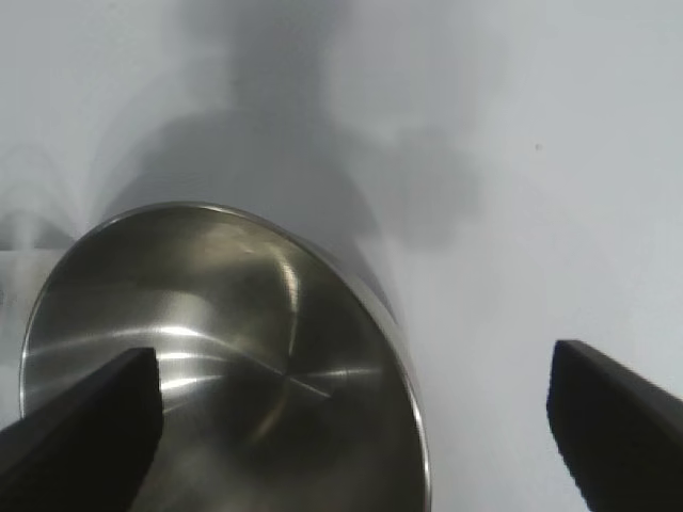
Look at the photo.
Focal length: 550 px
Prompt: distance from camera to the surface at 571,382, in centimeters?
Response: 11.1 cm from the camera.

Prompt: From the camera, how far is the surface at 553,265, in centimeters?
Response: Somewhere near 26.4 cm.

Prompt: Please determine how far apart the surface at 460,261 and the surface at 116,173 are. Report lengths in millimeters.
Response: They're about 212 mm apart.

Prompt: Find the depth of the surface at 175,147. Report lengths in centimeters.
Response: It's roughly 32.3 cm from the lens.

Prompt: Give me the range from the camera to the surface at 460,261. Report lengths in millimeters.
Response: Approximately 277 mm.

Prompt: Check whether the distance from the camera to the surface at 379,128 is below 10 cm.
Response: No

